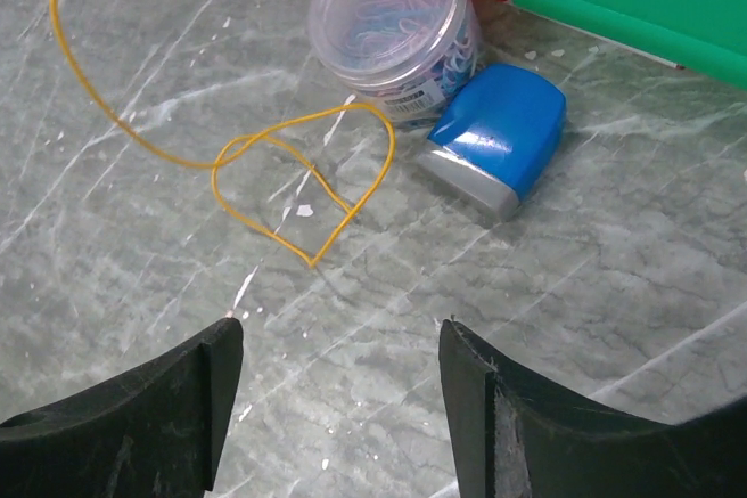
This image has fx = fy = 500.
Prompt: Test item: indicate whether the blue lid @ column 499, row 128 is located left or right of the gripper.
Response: right

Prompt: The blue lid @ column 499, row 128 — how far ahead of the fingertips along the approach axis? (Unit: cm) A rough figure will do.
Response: 8

